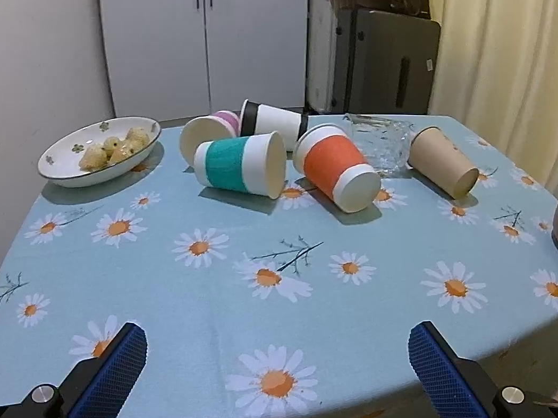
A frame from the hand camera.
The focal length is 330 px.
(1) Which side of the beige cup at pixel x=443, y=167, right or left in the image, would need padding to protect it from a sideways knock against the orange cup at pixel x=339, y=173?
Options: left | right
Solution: left
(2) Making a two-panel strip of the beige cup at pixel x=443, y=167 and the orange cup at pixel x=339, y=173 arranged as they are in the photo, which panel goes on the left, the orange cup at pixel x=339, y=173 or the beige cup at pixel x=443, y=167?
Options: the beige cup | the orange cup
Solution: the orange cup
